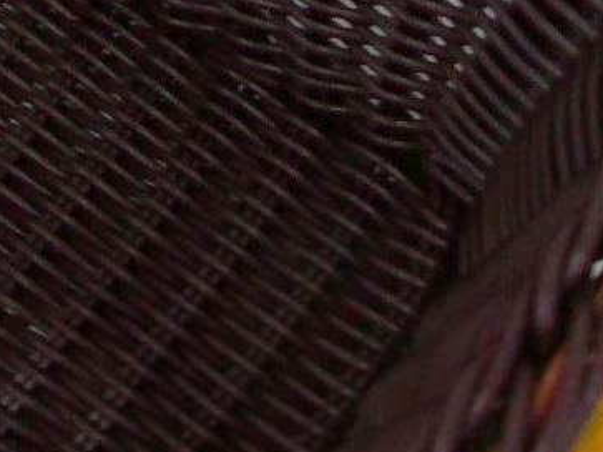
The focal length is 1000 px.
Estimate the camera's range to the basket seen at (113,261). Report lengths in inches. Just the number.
9.2
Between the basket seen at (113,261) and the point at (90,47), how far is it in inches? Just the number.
2.3
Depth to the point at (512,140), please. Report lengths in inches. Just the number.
8.0
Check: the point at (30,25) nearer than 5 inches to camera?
no
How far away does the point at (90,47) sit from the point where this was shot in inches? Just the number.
10.0
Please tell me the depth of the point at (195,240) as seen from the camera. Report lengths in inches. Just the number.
9.2
